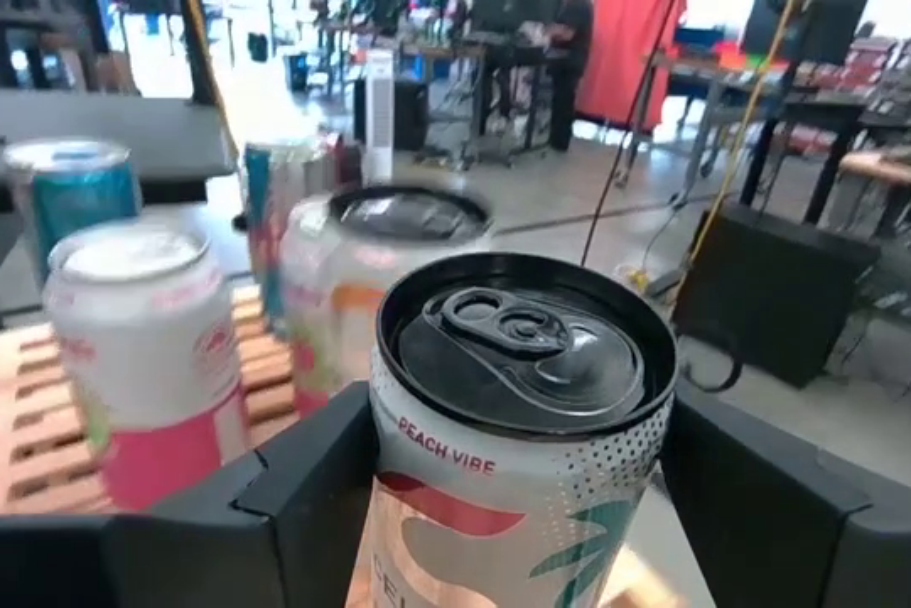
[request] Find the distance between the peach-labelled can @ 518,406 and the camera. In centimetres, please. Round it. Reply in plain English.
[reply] From where the picture was taken, the peach-labelled can @ 518,406 is about 9 cm away.
